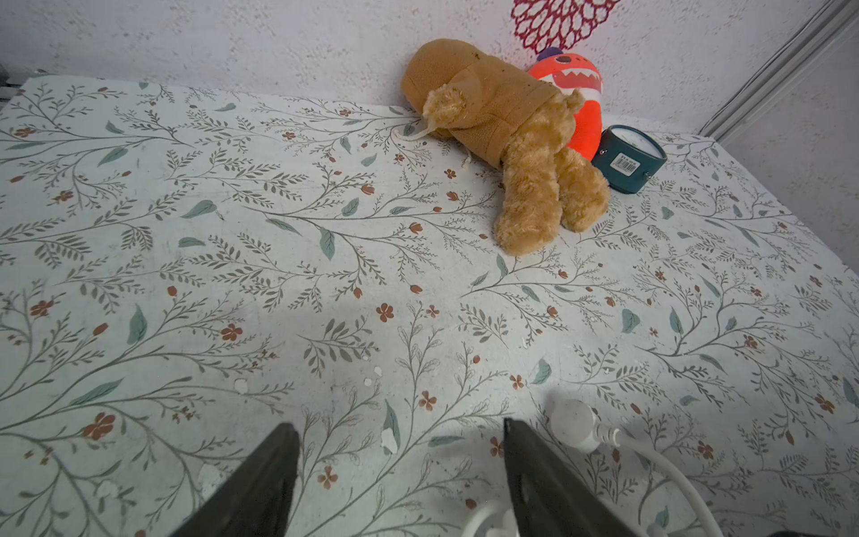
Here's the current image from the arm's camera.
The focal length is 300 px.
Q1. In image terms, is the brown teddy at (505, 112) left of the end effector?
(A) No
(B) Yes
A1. (A)

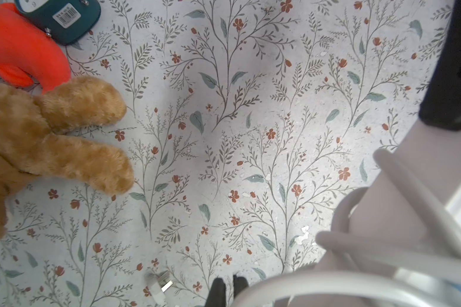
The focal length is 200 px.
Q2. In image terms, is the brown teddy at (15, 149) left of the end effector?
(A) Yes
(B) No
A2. (A)

